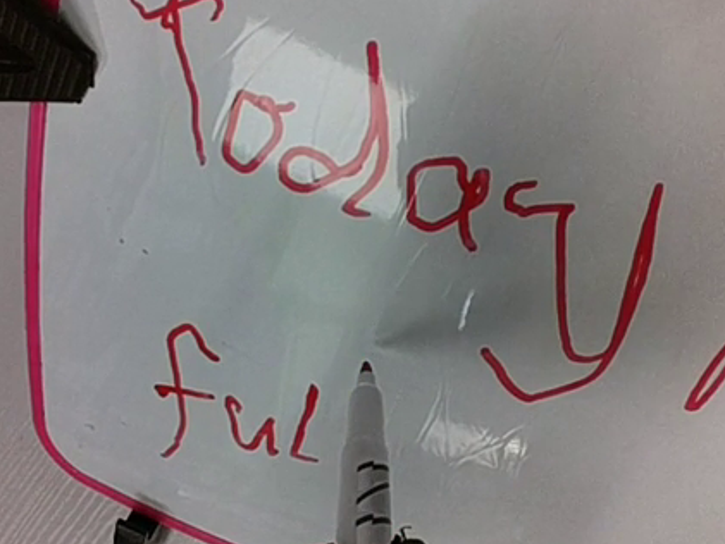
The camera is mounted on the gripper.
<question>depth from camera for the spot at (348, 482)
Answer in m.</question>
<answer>0.110</answer>
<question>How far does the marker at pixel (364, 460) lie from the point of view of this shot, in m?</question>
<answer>0.115</answer>
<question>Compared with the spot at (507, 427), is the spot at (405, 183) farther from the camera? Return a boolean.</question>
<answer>false</answer>
